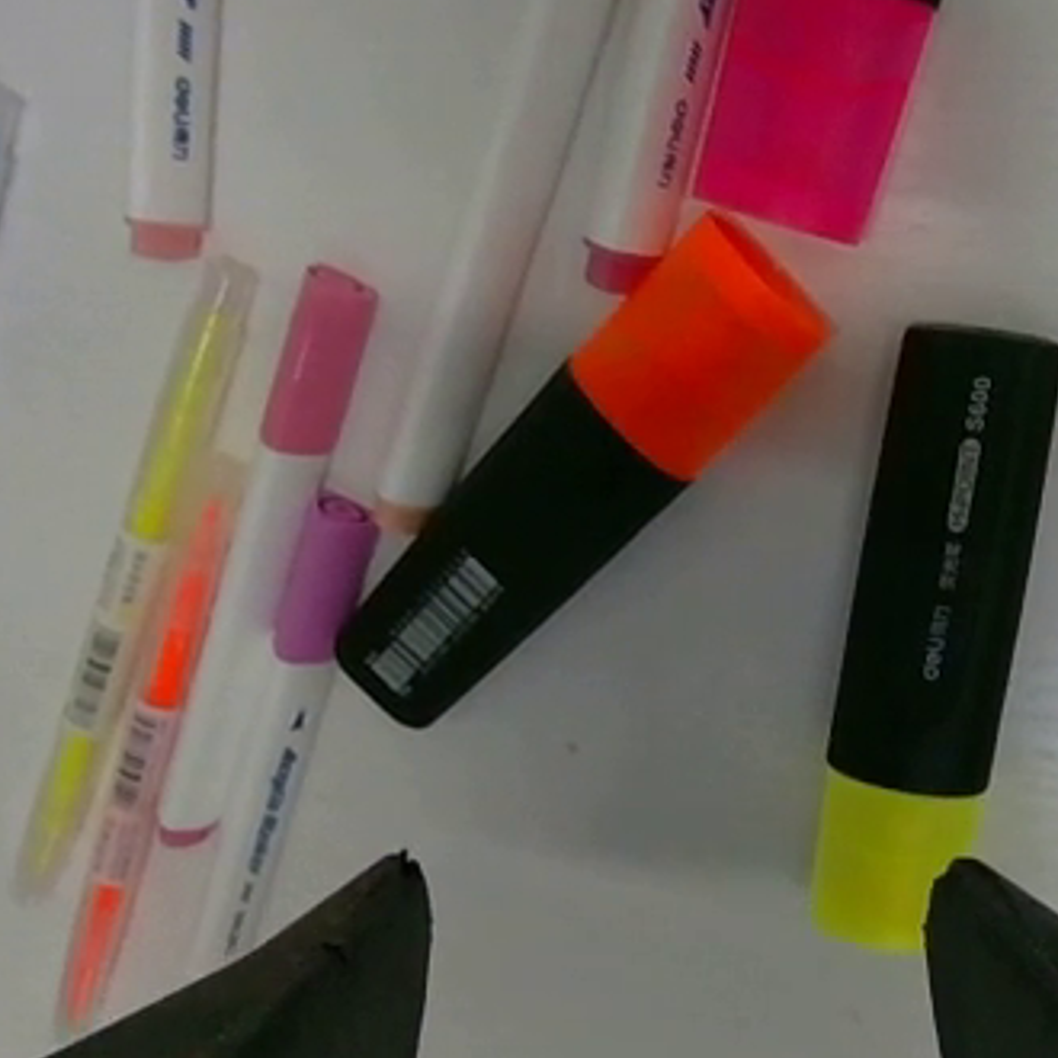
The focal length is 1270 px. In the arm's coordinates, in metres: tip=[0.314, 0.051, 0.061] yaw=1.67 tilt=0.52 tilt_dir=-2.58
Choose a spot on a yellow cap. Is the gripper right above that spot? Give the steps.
Yellow cap: pixel (886, 844)
Spot straight below the gripper: (789, 657)
Gap right in the picture: about 0.021 m
Gap up in the picture: about -0.026 m
Picture right, in the arm's axes = (cos(yaw), sin(yaw)) = (cos(1.67), sin(1.67)) = (-0.099, 0.995)
Picture up, in the arm's axes = (-sin(yaw), cos(yaw)) = (-0.995, -0.099)
Move = gap right * picture right + gap up * picture up = 0.021 * (-0.099, 0.995) + (-0.026) * (-0.995, -0.099) = (0.024, 0.023) m
Goal = tip + move = (0.314, 0.051) + (0.024, 0.023) = (0.338, 0.074) m
Length of the move = sqrt(0.024^2 + 0.023^2) = 0.033 m
Lined up (within 0.02 m)? 0.033 >= 0.02, so no
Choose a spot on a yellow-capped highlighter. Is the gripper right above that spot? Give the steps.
Yellow-capped highlighter: pixel (979, 395)
Spot straight below the gripper: (789, 657)
Gap right in the picture: about 0.029 m
Gap up in the picture: about 0.047 m
Picture right, in the arm's axes = (cos(yaw), sin(yaw)) = (cos(1.67), sin(1.67)) = (-0.099, 0.995)
Picture up, in the arm's axes = (-sin(yaw), cos(yaw)) = (-0.995, -0.099)
Move = gap right * picture right + gap up * picture up = 0.029 * (-0.099, 0.995) + 0.047 * (-0.995, -0.099) = (-0.050, 0.024) m
Goal = tip + move = (0.314, 0.051) + (-0.050, 0.024) = (0.264, 0.075) m
Length of the move = sqrt((-0.050)^2 + 0.024^2) = 0.055 m
Lined up (within 0.02 m)? 0.055 >= 0.02, so no
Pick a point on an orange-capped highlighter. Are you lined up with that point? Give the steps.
Orange-capped highlighter: pixel (716, 331)
Spot straight below the gripper: (789, 657)
Gap right in the picture: about -0.008 m
Gap up in the picture: about 0.056 m
Picture right, in the arm's axes = (cos(yaw), sin(yaw)) = (cos(1.67), sin(1.67)) = (-0.099, 0.995)
Picture up, in the arm's axes = (-sin(yaw), cos(yaw)) = (-0.995, -0.099)
Move = gap right * picture right + gap up * picture up = -0.008 * (-0.099, 0.995) + 0.056 * (-0.995, -0.099) = (-0.055, -0.014) m
Goal = tip + move = (0.314, 0.051) + (-0.055, -0.014) = (0.259, 0.037) m
Length of the move = sqrt((-0.055)^2 + (-0.014)^2) = 0.057 m
Lined up (within 0.02 m)? 0.057 >= 0.02, so no
